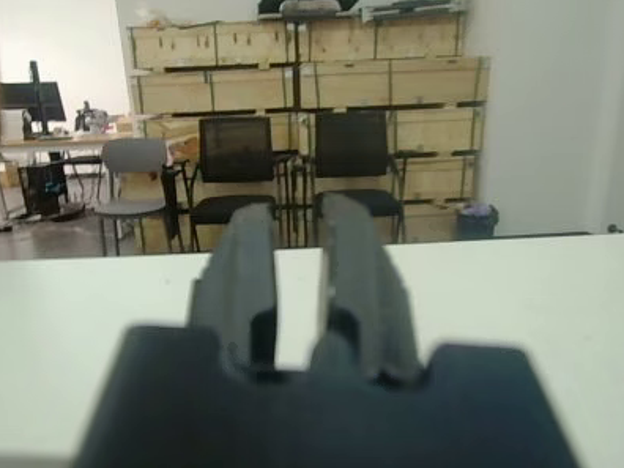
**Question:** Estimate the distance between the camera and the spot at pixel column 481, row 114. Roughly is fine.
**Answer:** Depth: 2.9 meters.

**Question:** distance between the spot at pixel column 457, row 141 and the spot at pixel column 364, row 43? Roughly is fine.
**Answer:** About 0.9 meters apart.

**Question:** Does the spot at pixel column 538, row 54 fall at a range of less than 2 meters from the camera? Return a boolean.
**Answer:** false

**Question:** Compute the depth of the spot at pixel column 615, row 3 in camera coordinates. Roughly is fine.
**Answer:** Somewhere near 2.6 meters.

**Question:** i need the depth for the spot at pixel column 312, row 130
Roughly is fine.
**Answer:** It's 2.8 meters away.

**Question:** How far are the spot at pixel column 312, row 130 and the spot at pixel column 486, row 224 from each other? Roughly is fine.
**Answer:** Around 1.2 meters.

